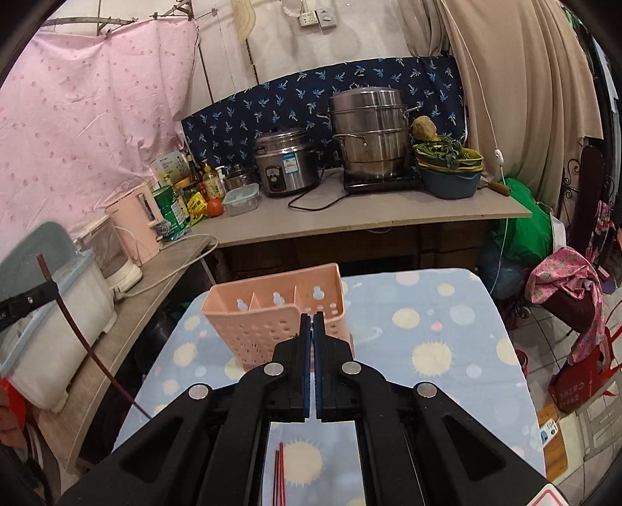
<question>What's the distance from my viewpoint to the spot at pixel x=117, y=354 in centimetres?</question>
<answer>About 34.8 centimetres.</answer>
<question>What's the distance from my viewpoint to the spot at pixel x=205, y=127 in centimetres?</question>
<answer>About 105.7 centimetres.</answer>
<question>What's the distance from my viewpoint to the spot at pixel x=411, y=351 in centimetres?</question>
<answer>About 32.8 centimetres.</answer>
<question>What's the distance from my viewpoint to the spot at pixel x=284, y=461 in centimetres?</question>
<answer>About 22.9 centimetres.</answer>
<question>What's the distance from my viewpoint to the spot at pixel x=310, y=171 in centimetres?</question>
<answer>About 92.7 centimetres.</answer>
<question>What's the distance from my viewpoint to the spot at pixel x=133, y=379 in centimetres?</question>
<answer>About 57.7 centimetres.</answer>
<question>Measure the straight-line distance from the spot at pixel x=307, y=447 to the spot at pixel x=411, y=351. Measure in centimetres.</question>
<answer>About 20.7 centimetres.</answer>
